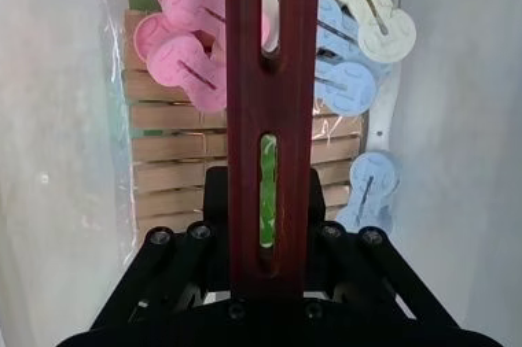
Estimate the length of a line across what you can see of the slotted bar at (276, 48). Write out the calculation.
Physical size ~ 1.9 cm
Edge pixels: (228, 48), (315, 48)
Size in the image = 315 - 228 = 87 px
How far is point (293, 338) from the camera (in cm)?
11.7
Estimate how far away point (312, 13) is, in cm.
11.5
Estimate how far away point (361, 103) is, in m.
0.238
